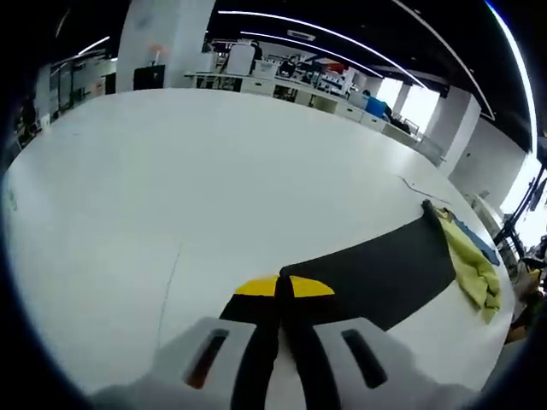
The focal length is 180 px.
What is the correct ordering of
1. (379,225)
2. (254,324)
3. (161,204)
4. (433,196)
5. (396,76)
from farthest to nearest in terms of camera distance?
(396,76)
(433,196)
(379,225)
(161,204)
(254,324)

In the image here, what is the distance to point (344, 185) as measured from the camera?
0.290 m

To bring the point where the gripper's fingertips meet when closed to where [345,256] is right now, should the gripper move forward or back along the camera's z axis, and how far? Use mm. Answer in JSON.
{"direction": "forward", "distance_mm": 52}

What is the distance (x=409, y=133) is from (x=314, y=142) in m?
2.870

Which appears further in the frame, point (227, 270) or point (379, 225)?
point (379, 225)

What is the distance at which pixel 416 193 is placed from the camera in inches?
14.74

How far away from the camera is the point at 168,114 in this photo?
36.9cm

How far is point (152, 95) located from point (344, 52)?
6.829 m

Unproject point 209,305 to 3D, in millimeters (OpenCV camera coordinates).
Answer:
(-54, 78, 110)

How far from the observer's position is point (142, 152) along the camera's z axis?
223mm

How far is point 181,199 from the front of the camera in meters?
0.179

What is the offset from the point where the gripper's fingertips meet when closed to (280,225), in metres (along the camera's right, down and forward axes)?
(0.001, -0.025, 0.065)

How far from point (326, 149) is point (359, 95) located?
273.1 cm

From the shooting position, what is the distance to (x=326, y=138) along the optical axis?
0.455 metres

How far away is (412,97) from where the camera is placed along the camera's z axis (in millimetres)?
3924

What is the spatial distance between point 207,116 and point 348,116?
2122 mm

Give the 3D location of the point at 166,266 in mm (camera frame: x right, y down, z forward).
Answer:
(-96, 55, 120)

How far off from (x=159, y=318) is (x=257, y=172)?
8.43 inches

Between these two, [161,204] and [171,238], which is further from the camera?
[161,204]

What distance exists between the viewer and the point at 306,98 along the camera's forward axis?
4154mm

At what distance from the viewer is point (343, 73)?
5125 millimetres

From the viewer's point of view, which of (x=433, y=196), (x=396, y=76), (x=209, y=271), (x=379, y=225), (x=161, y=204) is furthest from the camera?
(x=396, y=76)

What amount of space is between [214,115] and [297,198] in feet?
1.102

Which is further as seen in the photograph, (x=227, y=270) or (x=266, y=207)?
(x=266, y=207)

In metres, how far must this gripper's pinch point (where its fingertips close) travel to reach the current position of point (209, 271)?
0.058

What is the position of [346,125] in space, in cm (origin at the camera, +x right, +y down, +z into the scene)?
(27.4, -31.8, 68.9)

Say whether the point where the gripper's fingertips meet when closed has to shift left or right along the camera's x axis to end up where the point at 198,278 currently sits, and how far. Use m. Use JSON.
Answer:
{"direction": "left", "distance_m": 0.064}
